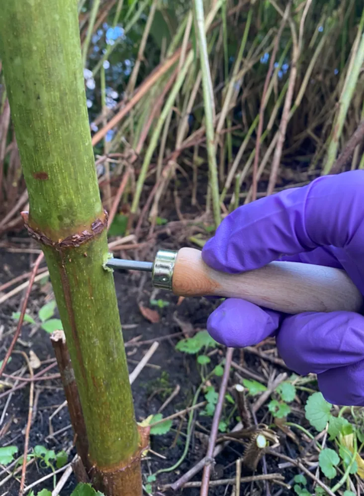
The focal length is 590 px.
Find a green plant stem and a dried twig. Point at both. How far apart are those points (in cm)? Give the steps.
Green plant stem: at (158, 130), depth: about 77.6 cm
Dried twig: at (265, 103), depth: about 69.8 cm
Offset in the image plane: about 13.1 cm
Depth offset = 77.6 - 69.8 = 7.8 cm
Straight-line distance = sqrt(offset in the image plane^2 + depth offset^2) = sqrt(13.1^2 + 7.8^2) = 15.2 cm
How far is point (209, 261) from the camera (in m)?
0.447
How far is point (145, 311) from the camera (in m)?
0.723
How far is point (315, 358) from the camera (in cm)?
45.9
